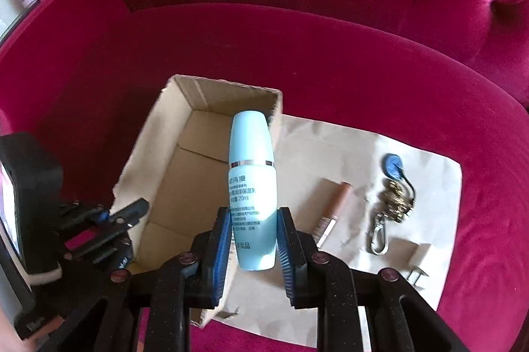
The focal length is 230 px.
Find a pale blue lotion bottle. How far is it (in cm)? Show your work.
Location: (253, 191)
Opposite edges: (228, 192), (277, 189)
Size in pixels = √((277 − 228)² + (192 − 189)²) = 49 px
Actual size ≈ 2.6 cm
Depth = focal length × actual size ÷ size in pixels = 230 × 2.6 ÷ 49 = 12.2 cm
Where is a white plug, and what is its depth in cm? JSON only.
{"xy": [419, 260], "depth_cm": 18.9}
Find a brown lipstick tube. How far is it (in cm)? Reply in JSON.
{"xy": [336, 198], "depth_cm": 22.8}
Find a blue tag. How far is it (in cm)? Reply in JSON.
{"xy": [391, 165], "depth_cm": 23.5}
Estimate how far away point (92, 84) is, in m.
0.319
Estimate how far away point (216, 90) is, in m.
0.228
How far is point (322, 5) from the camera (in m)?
0.334
